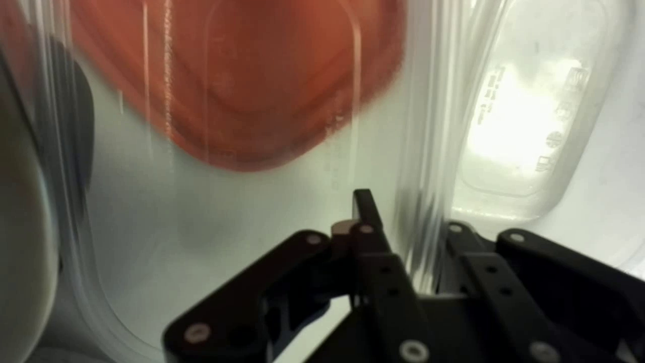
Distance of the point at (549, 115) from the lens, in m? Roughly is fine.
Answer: 0.24 meters.
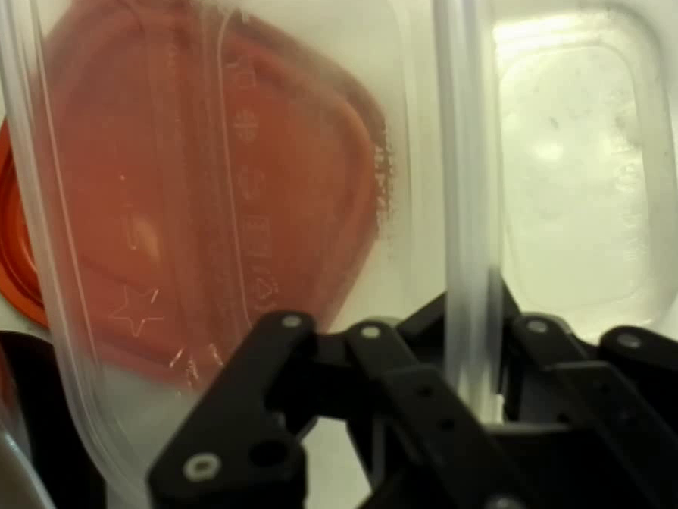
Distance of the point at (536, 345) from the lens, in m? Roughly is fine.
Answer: 0.12 meters.
